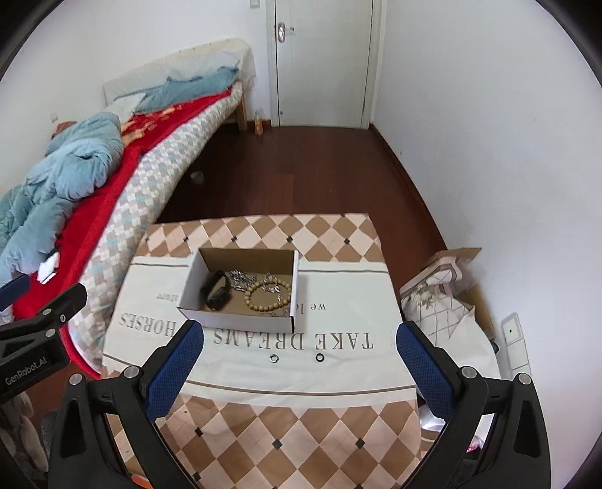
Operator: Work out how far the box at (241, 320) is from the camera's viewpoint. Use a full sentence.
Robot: The box at (241, 320) appears at a camera distance of 32.7 cm.
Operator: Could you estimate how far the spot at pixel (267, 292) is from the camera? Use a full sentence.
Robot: By my estimate, the spot at pixel (267, 292) is 41.2 cm from the camera.
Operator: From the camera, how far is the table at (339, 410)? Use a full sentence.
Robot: The table at (339, 410) appears at a camera distance of 28.7 cm.
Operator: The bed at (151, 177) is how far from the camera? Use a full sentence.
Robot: Measured from the camera, the bed at (151, 177) is 65.5 cm away.
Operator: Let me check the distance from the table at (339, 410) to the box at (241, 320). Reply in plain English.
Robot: Straight-line distance, the table at (339, 410) to the box at (241, 320): 20.3 cm.
